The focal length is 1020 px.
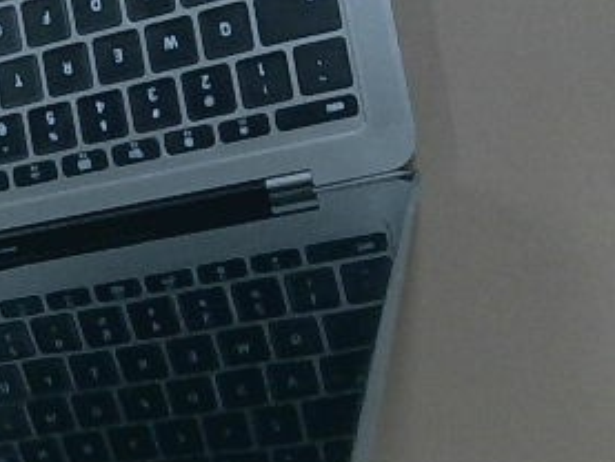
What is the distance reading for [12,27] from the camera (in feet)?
1.137

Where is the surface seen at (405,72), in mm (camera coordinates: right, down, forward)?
(30, -50, 327)

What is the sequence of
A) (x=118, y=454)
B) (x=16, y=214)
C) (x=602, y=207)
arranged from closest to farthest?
(x=118, y=454) < (x=602, y=207) < (x=16, y=214)

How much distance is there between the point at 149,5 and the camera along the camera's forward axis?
0.337 metres

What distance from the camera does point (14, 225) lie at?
0.350 meters

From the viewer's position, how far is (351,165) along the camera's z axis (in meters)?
0.327

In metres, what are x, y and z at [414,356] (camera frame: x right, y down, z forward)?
(0.033, 0.039, 0.334)

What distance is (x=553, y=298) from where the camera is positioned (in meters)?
0.326

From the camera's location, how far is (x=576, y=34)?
12.61 inches

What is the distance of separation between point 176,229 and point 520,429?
0.402ft

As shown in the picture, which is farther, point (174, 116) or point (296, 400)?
point (174, 116)

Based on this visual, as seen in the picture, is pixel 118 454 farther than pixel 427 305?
No

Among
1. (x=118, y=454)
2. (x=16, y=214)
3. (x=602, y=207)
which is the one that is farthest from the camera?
(x=16, y=214)

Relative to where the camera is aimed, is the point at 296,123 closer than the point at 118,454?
No

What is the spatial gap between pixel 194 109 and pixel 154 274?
0.079m

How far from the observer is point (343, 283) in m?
0.229

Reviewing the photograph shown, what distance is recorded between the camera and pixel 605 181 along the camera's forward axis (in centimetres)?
32.1

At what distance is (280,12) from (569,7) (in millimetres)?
87

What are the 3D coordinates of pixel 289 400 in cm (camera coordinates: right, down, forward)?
(-0.3, 2.8, 17.0)

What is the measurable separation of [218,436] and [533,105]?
7.66 inches

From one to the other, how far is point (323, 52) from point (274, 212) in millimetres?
53

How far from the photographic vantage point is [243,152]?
33.3 centimetres

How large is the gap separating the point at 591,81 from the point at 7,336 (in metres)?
0.188
